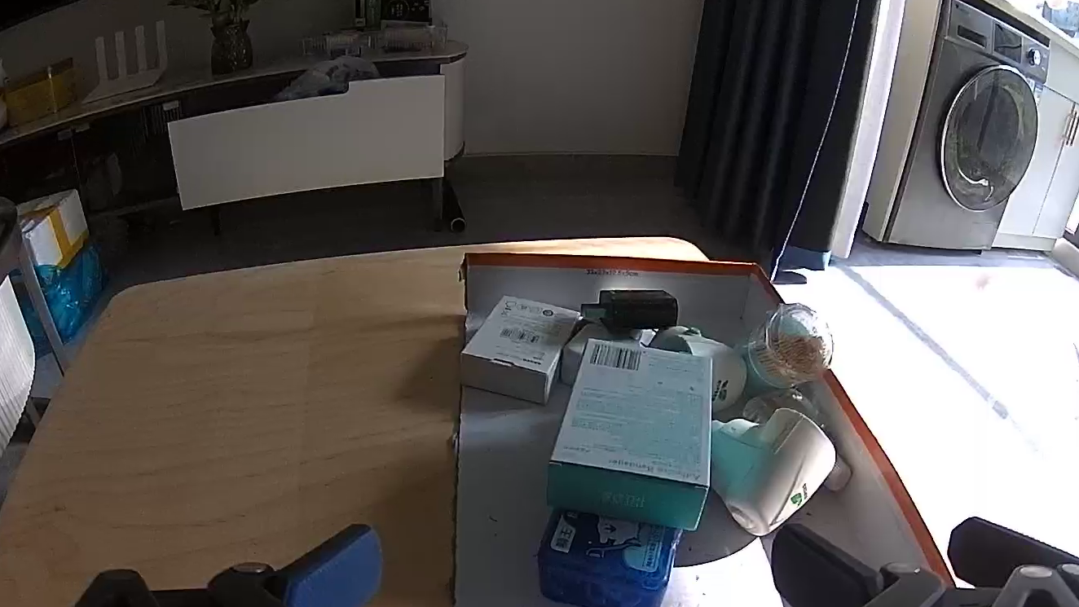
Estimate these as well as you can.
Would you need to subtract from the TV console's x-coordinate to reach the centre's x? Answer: no
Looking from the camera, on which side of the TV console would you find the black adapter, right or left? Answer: right
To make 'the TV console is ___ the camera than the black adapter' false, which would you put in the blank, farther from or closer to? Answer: closer to
